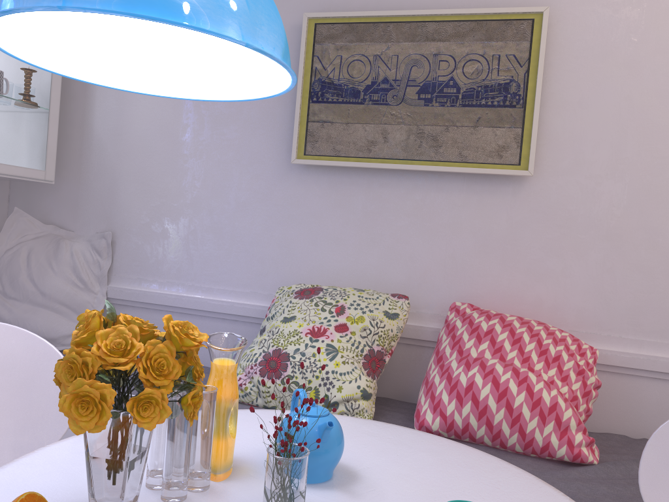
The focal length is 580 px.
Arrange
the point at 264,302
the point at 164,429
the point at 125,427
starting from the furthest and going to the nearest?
the point at 264,302 → the point at 164,429 → the point at 125,427

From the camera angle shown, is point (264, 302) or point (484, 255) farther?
point (264, 302)

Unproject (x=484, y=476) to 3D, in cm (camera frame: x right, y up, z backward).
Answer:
(32, -48, -124)

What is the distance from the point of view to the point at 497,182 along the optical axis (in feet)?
7.45

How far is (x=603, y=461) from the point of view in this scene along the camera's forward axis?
181 centimetres

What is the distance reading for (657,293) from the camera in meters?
2.11

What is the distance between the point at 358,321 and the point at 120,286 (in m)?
1.28

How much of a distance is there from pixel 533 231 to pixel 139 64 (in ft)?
5.07

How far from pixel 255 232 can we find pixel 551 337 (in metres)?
1.29

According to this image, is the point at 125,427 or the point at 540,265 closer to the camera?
the point at 125,427

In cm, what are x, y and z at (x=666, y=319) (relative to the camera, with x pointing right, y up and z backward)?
(121, -25, -210)

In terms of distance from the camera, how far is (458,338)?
2.03m

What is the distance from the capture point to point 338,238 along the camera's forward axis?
8.05ft

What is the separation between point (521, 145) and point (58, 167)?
217 cm

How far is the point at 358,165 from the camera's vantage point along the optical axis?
2.36 meters

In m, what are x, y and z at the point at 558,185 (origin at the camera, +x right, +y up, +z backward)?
(0.85, 0.25, -2.21)

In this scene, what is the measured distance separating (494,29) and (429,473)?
1.69m

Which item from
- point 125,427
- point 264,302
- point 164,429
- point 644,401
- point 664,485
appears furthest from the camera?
point 264,302

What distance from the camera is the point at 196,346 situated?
90cm

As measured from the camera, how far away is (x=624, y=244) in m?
2.14

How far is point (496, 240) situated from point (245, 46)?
1.57 meters

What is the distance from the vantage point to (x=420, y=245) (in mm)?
2357

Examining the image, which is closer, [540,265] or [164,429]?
[164,429]
